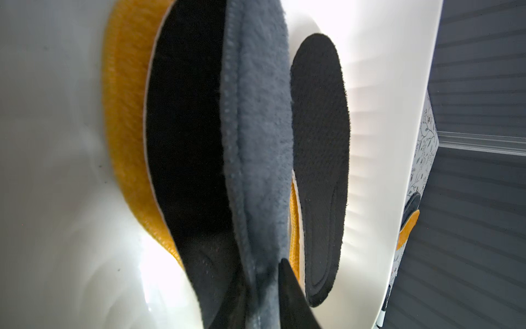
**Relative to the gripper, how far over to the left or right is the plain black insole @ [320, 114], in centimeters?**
4.6 to the right

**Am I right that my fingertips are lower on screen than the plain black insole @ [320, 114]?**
yes

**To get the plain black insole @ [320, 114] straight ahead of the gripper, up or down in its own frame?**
up

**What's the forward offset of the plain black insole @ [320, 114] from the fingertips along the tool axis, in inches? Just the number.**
3.3

